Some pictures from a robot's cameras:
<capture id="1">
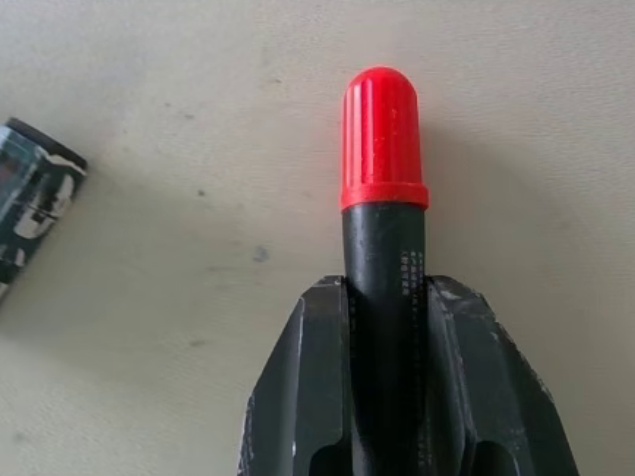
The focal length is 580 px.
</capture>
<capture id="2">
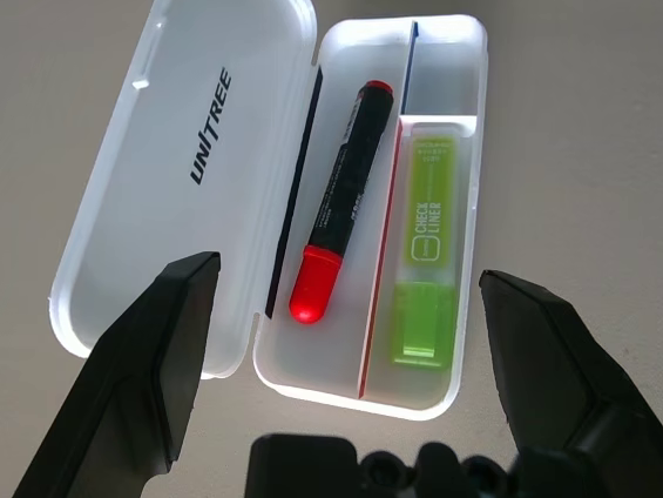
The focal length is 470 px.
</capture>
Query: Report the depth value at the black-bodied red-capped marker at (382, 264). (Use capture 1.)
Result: It's roughly 11.4 cm from the lens.
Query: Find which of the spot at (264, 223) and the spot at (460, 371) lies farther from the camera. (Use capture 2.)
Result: My answer is the spot at (264, 223).
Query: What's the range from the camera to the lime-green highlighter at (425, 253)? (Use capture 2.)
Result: About 20.0 cm.
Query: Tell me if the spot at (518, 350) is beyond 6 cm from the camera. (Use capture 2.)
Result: Yes.
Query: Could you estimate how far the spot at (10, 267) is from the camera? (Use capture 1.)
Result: Somewhere near 13.8 cm.
